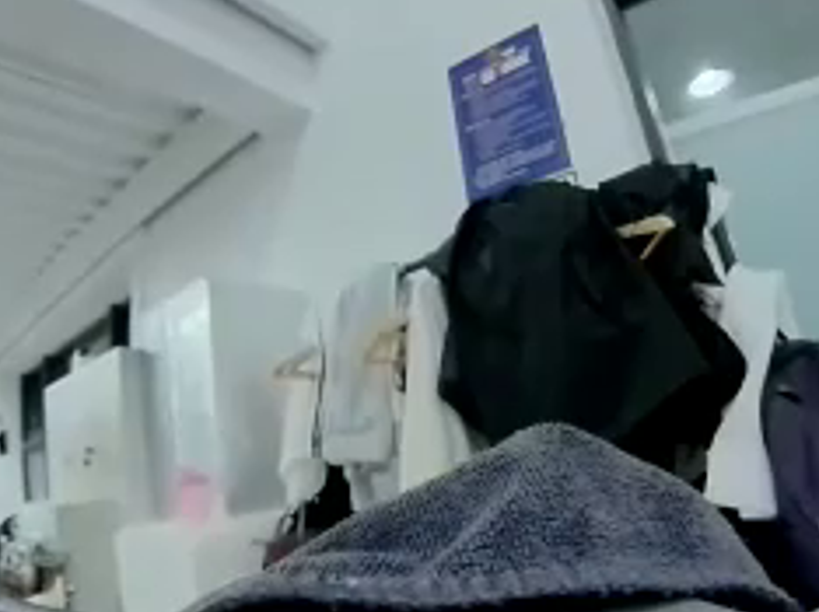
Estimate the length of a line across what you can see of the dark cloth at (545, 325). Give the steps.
Physical span ~ 42.7 cm
Opposite edges: (449, 325), (715, 325)
Apparent span = 715 - 449 = 266 px
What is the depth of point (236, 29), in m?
1.571
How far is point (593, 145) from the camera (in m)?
1.198
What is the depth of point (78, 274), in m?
2.696
